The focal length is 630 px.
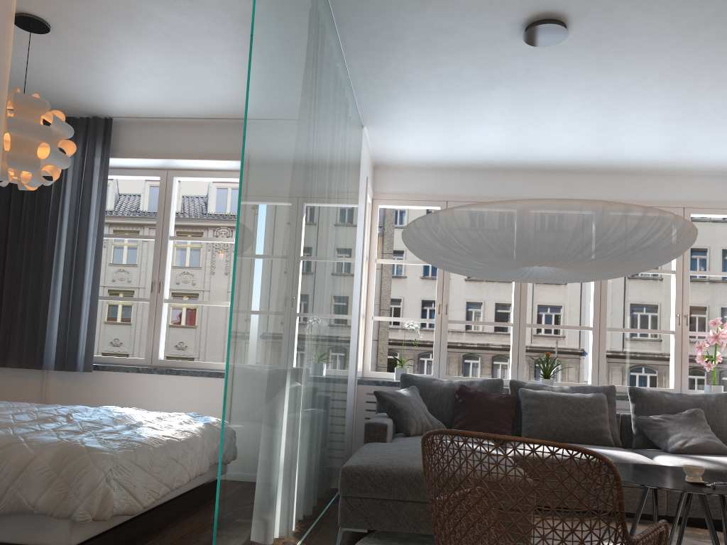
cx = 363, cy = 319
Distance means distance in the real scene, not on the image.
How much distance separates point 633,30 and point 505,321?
57.1m

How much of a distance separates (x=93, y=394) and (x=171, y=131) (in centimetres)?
219

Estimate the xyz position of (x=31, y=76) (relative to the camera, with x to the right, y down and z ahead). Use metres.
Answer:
(-2.31, -1.69, 4.37)

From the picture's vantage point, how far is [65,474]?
2355mm

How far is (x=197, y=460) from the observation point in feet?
11.2

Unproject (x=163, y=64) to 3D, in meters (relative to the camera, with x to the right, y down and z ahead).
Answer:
(-1.30, -1.65, 4.08)

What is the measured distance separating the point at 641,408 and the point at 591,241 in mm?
2559

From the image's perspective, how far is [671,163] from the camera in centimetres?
534

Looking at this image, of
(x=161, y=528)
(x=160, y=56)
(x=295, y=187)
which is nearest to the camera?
(x=295, y=187)

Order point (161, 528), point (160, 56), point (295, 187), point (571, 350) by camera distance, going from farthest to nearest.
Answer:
point (571, 350) → point (160, 56) → point (161, 528) → point (295, 187)

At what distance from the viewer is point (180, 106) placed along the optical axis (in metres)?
4.72

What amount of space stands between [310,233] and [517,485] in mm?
1672

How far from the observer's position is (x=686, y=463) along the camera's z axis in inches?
157

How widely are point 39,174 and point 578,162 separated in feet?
13.7

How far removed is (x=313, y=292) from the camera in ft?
10.5

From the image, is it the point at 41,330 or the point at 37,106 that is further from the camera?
the point at 41,330

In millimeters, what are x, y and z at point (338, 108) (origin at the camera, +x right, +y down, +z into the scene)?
(-149, -1249, 3706)

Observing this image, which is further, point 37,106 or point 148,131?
point 148,131

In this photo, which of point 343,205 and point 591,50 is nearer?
point 591,50

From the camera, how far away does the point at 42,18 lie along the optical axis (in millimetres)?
3597

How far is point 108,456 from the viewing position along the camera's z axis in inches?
98.4

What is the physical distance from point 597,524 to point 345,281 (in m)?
2.26

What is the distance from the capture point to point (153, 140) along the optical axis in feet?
16.7
